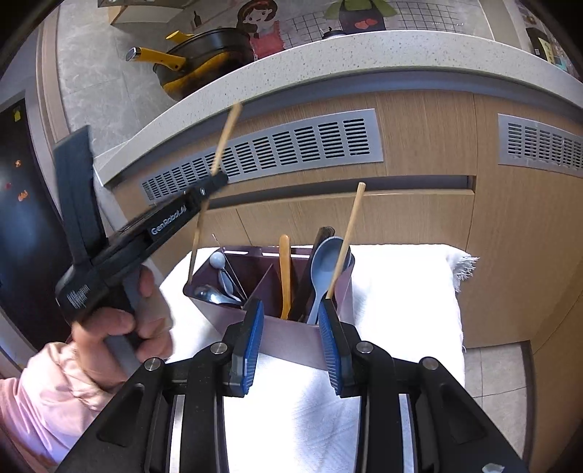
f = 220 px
What's the z-distance of the holder seen at 292,337 from the camera?
[1] 0.561 metres [2] 0.330 metres [3] 0.194 metres [4] 0.114 metres
3
What is the distance between the camera and the towel seen at 401,291?
[1] 0.283 metres [2] 0.616 metres [3] 2.912 metres [4] 1.339 metres
1
Check if the spot at pixel 379,374 is closer to camera than the spot at pixel 378,154.
[1] No [2] Yes
2
